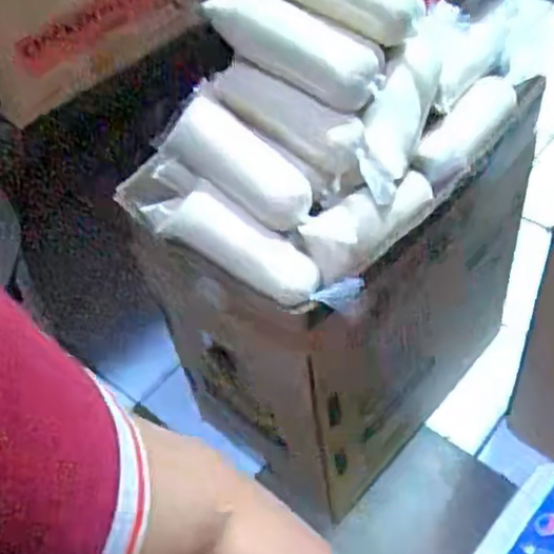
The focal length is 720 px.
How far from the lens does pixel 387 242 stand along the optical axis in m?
0.583

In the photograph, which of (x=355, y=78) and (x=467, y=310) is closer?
(x=355, y=78)

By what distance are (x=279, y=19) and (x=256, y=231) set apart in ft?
0.537

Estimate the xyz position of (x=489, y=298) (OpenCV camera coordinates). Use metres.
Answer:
(0.264, 0.027, 0.891)

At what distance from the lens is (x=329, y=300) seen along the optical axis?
543mm

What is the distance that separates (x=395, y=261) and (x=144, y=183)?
0.751 ft

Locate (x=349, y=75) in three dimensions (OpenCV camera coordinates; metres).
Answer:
(0.055, -0.153, 0.545)

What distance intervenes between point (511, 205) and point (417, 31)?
30.5cm

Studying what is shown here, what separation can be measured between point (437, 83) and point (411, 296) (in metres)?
0.196

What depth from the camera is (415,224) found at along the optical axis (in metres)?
0.599

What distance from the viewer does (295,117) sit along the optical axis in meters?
0.570

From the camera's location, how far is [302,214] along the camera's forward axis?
55.2 centimetres

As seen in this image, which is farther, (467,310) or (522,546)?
(467,310)

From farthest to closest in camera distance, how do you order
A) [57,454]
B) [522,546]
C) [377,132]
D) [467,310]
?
[467,310] → [377,132] → [522,546] → [57,454]

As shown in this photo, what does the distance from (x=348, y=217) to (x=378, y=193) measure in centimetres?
3.9

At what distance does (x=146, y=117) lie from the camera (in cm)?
62.1

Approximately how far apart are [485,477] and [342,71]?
57.4 cm

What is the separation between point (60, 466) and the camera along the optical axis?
10.17 inches

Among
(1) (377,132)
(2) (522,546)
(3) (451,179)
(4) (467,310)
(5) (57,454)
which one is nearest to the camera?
(5) (57,454)

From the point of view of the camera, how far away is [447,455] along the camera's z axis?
0.913 m

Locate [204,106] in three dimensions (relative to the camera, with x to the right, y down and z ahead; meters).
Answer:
(-0.058, -0.138, 0.587)

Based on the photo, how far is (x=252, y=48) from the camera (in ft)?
1.875

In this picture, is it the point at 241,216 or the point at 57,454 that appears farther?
the point at 241,216
